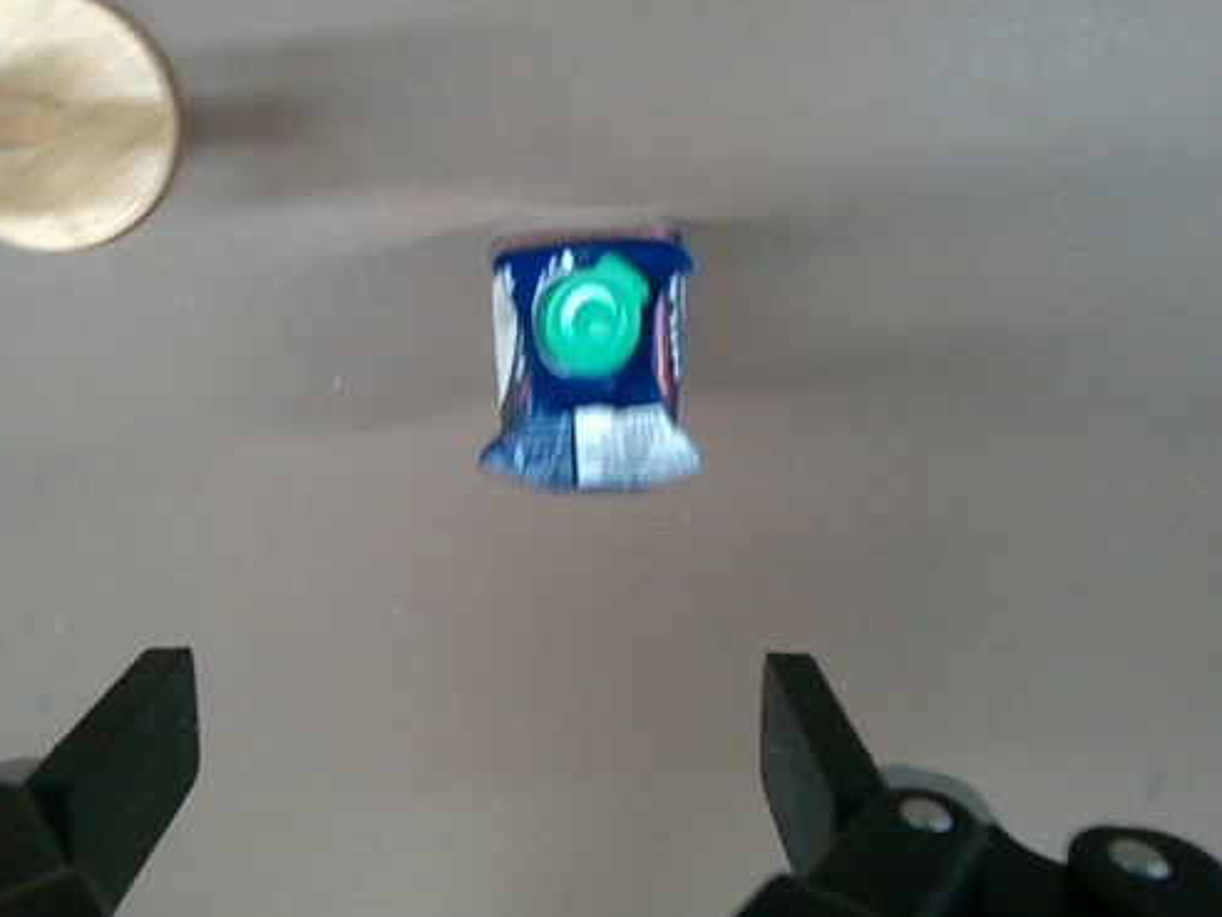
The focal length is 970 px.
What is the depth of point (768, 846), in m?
0.535
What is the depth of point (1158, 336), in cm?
48.2
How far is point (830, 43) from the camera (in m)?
0.457
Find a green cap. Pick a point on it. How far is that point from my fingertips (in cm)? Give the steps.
Where the fingertips would meet: pixel (478, 710), depth: about 16.4 cm
Green cap: pixel (589, 309), depth: about 27.7 cm
Forward = object depth - fingertip depth = 27.7 - 16.4 = 11.3 cm
Right of the fingertips: about 2.5 cm
Down from the fingertips: about -7.3 cm
Straight-line distance = sqrt(forward^2 + right^2 + down^2) = sqrt(11.3^2 + 2.5^2 + (-7.3)^2) = 13.7 cm
